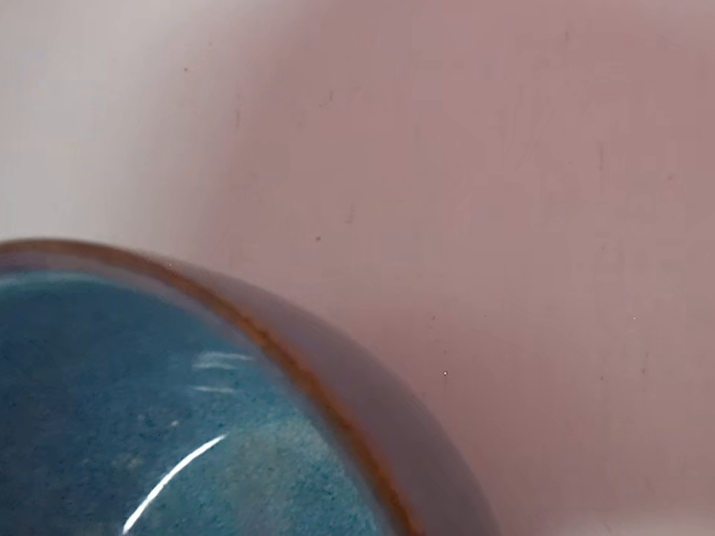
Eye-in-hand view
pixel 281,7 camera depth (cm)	18
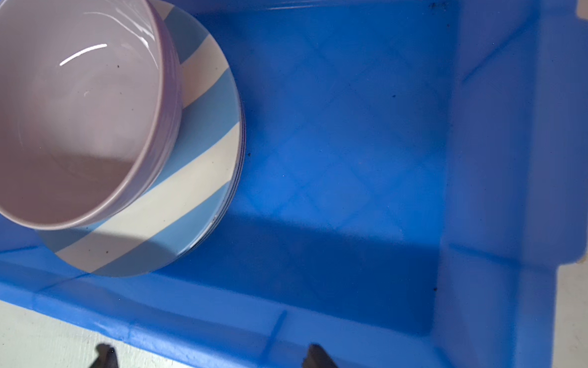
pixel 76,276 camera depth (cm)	22
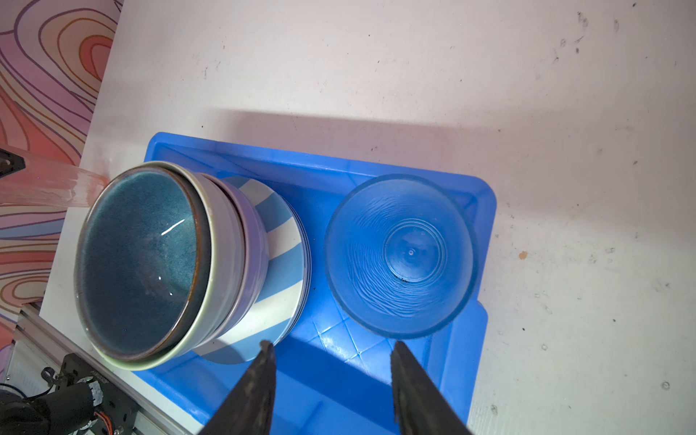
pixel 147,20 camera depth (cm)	50
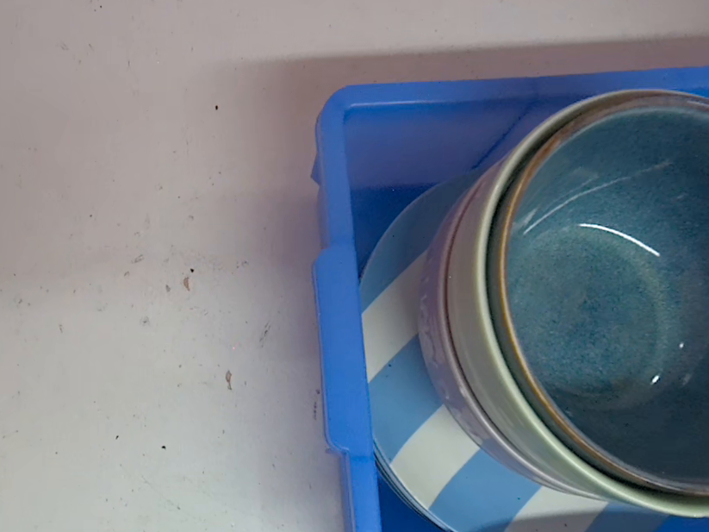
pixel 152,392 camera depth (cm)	34
